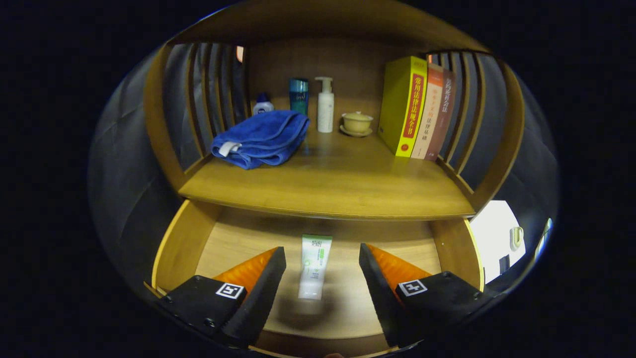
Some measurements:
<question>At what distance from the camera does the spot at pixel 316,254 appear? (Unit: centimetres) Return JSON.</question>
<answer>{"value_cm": 27.1}</answer>
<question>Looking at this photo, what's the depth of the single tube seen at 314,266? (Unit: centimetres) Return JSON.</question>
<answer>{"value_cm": 25.1}</answer>
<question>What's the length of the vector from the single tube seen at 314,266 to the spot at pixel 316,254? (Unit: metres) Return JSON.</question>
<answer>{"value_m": 0.026}</answer>
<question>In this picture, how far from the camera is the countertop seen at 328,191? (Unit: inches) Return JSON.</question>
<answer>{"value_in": 9.4}</answer>
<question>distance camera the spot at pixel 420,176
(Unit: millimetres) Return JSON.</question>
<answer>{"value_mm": 280}</answer>
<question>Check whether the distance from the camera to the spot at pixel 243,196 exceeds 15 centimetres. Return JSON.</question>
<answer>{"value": true}</answer>
